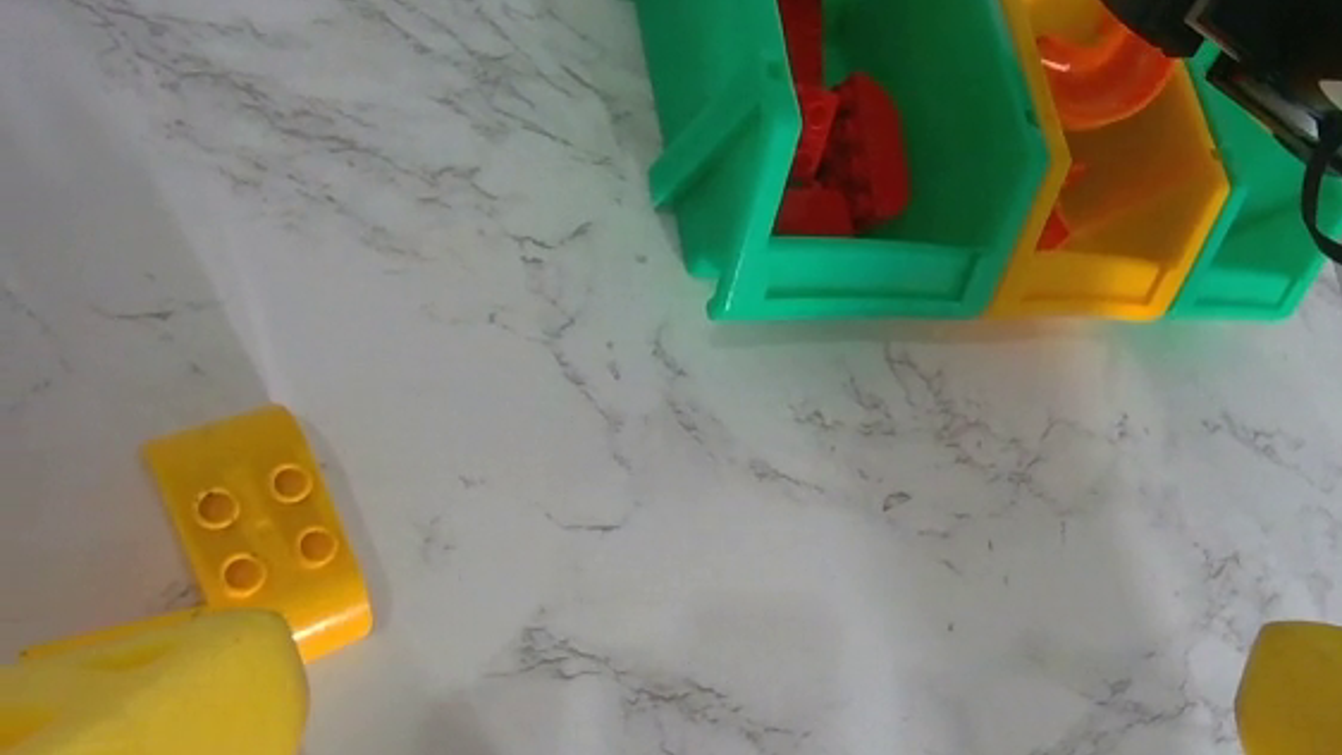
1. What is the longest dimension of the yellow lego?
0.060 m, roughly.
